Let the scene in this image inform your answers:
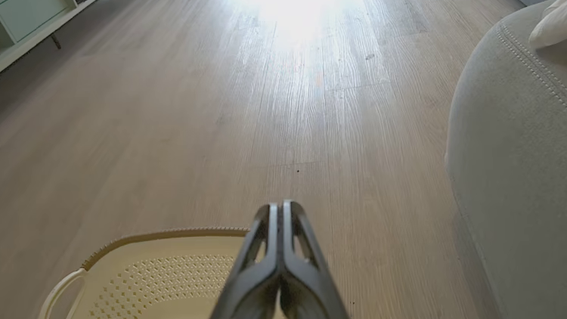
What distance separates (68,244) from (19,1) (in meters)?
1.13

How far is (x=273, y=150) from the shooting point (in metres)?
0.88

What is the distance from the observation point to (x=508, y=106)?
371 mm

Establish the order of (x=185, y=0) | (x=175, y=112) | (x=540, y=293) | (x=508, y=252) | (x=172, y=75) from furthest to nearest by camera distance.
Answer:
(x=185, y=0), (x=172, y=75), (x=175, y=112), (x=508, y=252), (x=540, y=293)

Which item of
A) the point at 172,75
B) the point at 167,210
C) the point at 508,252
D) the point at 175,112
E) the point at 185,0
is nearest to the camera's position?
the point at 508,252

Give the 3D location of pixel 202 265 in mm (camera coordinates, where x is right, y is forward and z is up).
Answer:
(-112, 516, -147)

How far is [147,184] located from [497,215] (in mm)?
727

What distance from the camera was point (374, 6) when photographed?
1.44 m

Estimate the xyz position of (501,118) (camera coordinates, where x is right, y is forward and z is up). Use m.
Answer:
(0.224, 0.383, 0.042)

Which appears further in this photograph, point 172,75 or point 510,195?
point 172,75

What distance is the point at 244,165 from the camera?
857mm

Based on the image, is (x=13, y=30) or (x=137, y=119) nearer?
(x=137, y=119)

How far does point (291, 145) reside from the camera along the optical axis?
2.887ft

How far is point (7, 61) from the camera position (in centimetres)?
129.1

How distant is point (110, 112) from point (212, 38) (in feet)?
1.77

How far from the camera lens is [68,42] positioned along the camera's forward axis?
6.236ft

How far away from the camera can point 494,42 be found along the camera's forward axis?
0.42 metres

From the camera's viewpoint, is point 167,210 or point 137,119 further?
point 137,119

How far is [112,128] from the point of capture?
111.3 centimetres

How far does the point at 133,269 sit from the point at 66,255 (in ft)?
1.07

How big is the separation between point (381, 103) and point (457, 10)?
0.60m

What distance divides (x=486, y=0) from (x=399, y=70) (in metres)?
0.55

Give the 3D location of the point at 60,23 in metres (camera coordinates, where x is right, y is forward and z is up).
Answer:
(-0.967, 1.574, 0.593)
